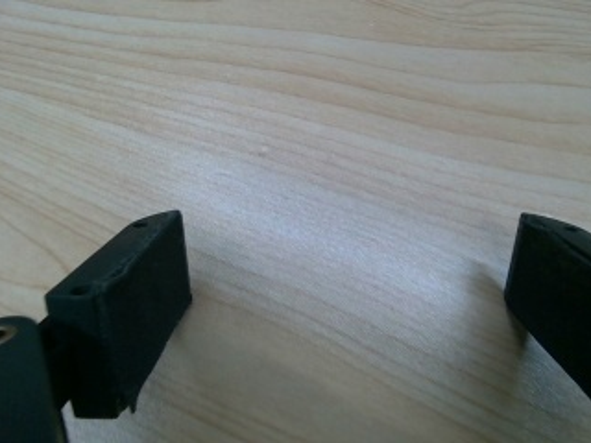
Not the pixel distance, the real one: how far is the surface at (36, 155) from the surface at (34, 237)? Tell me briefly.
The surface at (36, 155) and the surface at (34, 237) sit about 1.1 inches from each other.
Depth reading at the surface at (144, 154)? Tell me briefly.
The z-distance from the camera to the surface at (144, 154) is 4.9 inches.
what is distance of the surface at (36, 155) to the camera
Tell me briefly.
The camera is separated from the surface at (36, 155) by 4.9 inches.
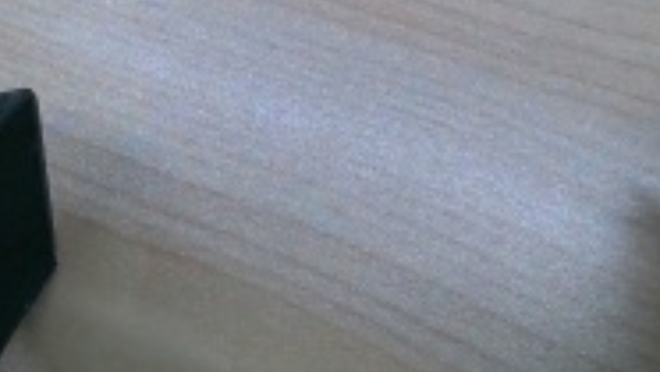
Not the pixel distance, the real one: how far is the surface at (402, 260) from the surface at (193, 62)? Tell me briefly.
The surface at (402, 260) and the surface at (193, 62) sit about 1.6 inches from each other.
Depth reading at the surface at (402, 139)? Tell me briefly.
The z-distance from the camera to the surface at (402, 139) is 4.3 inches.
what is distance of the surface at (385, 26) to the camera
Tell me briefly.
The camera is separated from the surface at (385, 26) by 4.6 inches.
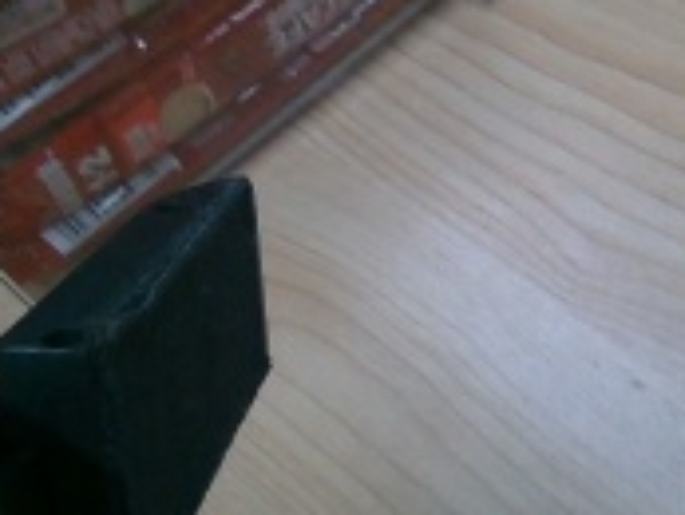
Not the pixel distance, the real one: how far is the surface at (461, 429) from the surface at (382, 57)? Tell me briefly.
The surface at (461, 429) and the surface at (382, 57) sit about 4.3 inches from each other.
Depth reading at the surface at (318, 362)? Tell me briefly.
The z-distance from the camera to the surface at (318, 362) is 7.4 inches.
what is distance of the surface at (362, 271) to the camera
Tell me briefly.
The camera is separated from the surface at (362, 271) by 7.8 inches.
